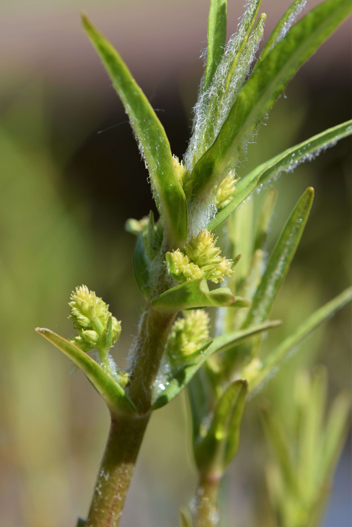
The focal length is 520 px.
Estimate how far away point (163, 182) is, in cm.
9.7
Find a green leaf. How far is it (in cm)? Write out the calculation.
Position in the image: (147, 139)
Edges: (83, 14), (184, 240)
Size in the image = sqrt((184 - 83)^2 + (240 - 14)^2) = 248 px
True size: about 4.5 cm
Depth = focal length * true size / size in the image = 520 * 4.5 / 248 = 9.4 cm
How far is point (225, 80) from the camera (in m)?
0.100
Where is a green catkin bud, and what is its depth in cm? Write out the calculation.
Position in the image: (92, 322)
Edges: (79, 286), (104, 356)
Size in the image = sqrt((104 - 79)^2 + (356 - 286)^2) = 74 px
True size: about 1.6 cm
Depth = focal length * true size / size in the image = 520 * 1.6 / 74 = 11.2 cm
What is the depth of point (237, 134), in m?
0.094
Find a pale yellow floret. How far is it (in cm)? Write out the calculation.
Position in the image: (202, 259)
Edges: (173, 251), (231, 269)
Size in the image = sqrt((231 - 173)^2 + (269 - 251)^2) = 61 px
True size: about 1.2 cm
Depth = focal length * true size / size in the image = 520 * 1.2 / 61 = 10.2 cm
